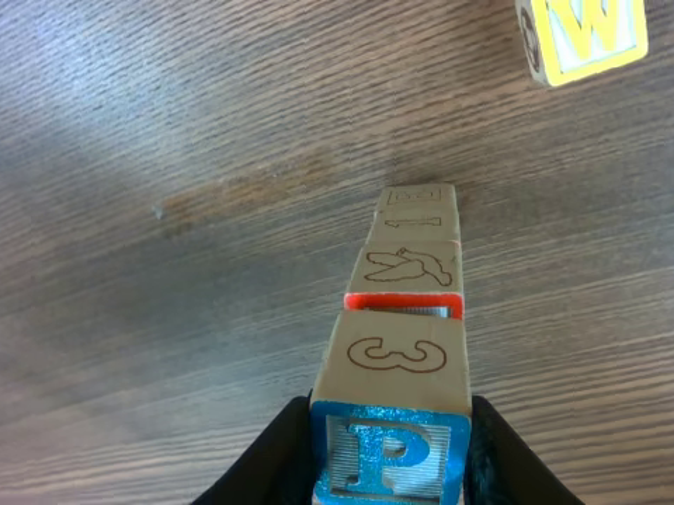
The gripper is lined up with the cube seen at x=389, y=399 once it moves 0.0 centimeters to the right and 1.2 centimeters up.
